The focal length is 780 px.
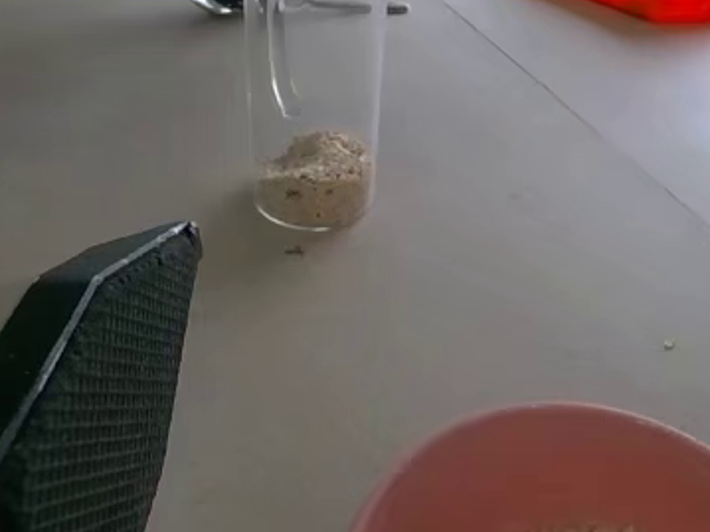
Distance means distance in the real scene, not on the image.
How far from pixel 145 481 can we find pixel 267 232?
29.8 centimetres

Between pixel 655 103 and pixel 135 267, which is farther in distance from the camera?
pixel 655 103

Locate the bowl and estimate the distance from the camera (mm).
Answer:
[430,503], 234 mm

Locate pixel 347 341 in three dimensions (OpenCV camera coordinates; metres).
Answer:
(-0.002, 0.032, 0.328)

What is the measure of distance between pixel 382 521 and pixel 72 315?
16.3 centimetres

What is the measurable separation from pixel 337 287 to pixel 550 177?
14.7 centimetres

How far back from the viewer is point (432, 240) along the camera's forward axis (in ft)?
1.25

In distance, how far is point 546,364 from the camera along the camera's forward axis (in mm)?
321

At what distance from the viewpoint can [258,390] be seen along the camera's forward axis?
0.31m

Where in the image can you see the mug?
[311,78]

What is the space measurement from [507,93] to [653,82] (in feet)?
0.36

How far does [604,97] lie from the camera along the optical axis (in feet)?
1.63

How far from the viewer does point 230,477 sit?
10.88 inches

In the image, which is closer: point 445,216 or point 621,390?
point 621,390

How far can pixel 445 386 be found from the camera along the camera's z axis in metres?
0.31

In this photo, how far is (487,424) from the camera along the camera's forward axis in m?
0.24

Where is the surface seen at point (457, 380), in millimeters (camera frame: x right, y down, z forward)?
(41, 46, 314)

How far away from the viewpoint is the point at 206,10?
1.818ft

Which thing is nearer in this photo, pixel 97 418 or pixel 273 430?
pixel 97 418
